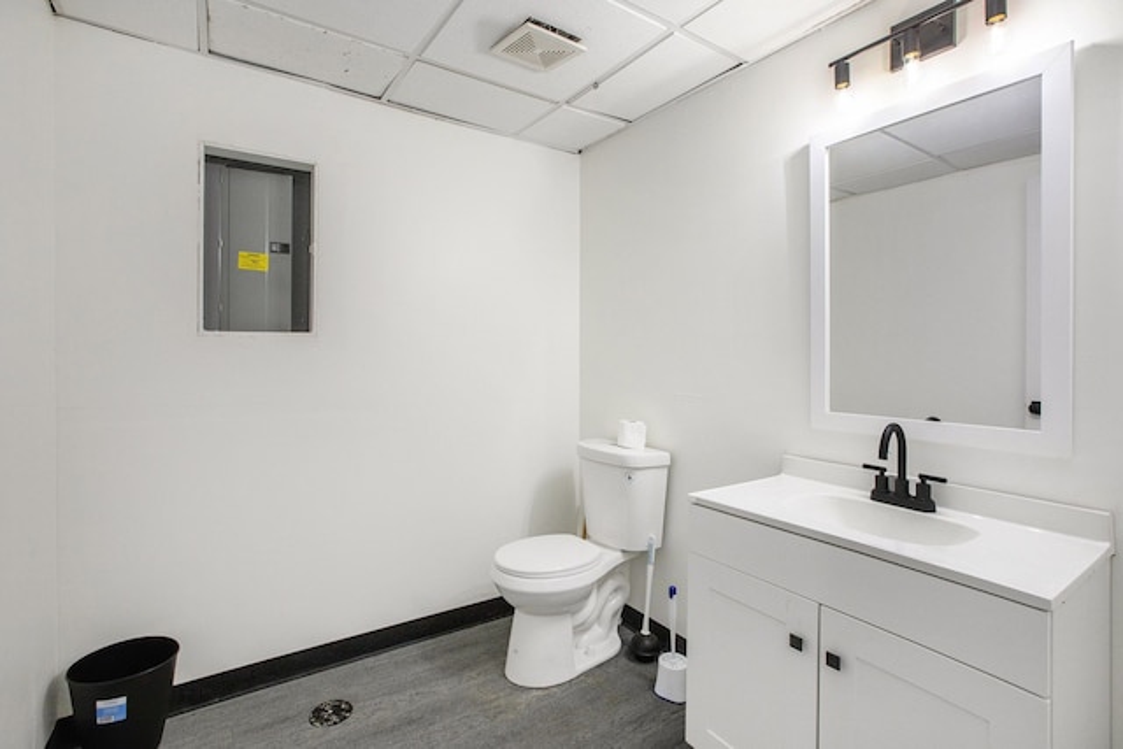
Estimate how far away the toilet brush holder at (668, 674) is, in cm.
206.2
